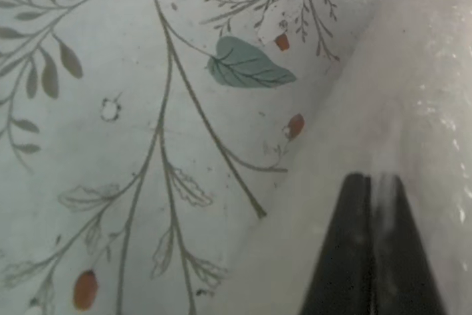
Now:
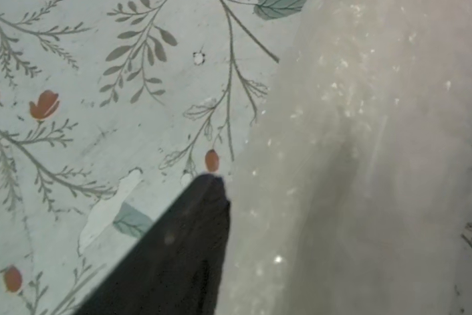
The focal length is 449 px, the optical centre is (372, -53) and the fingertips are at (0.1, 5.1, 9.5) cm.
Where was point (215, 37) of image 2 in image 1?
[144, 85]
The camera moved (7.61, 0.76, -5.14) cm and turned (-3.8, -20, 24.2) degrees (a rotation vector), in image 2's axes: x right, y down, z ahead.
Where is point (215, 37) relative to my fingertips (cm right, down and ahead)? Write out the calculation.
In image 1: (144, 85)
Lens distortion: small
With the camera's turn undone = (144, 85) rotated by (3.8, 20, -24.2) degrees = (377, 86)
Disparity in x = 377 - 215 = 162 px
Pixels from centre = 377 - 372 = 5 px
Depth = (focal length × move right - pixels from centre × move ahead) / disparity = (449 × 7.61 - 5 × (-5.14)) / 162 = (3416.89 - (-25.7)) / 162 = 3442.59 / 162 = 21.3 cm
Right of the camera ≈ -7.4 cm
Down from the camera ≈ 4.0 cm
Offset = (right, down, depth) - fingertips = (-7.4, 4.0, 21.3) - (0.1, 5.1, 9.5) = (-7.5, -1.1, 11.8) cm
Between the fingers? no
